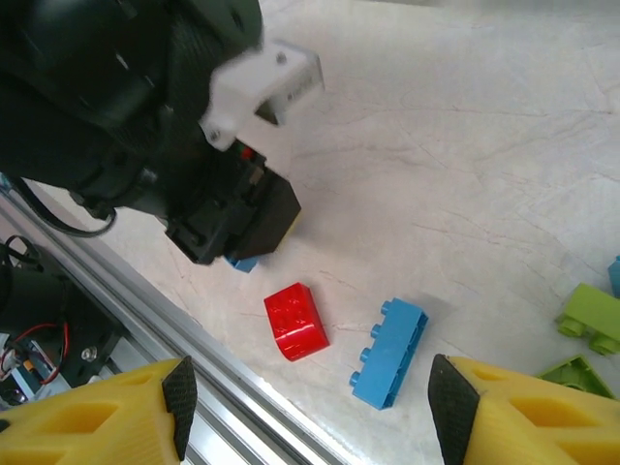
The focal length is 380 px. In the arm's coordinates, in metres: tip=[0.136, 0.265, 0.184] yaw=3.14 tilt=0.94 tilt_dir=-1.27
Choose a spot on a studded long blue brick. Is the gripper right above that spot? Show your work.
Studded long blue brick: at (389, 352)
Where the gripper would land: (416, 391)
Gap right in the picture ≈ -0.008 m
Gap up in the picture ≈ 0.022 m
Picture right, in the arm's axes = (cos(yaw), sin(yaw)) = (cos(3.14), sin(3.14)) = (-1.000, 0.002)
Picture up, in the arm's axes = (-sin(yaw), cos(yaw)) = (-0.002, -1.000)
Move = gap right × picture right + gap up × picture up = -0.008 × (-1.000, 0.002) + 0.022 × (-0.002, -1.000) = (0.008, -0.022) m
New position = tip + move = (0.136, 0.265) + (0.008, -0.022) = (0.144, 0.243) m
Length of the move = √(0.008² + (-0.022)²) = 0.023 m
Lined up (within 0.02 m)? 0.023 ≥ 0.02, so no
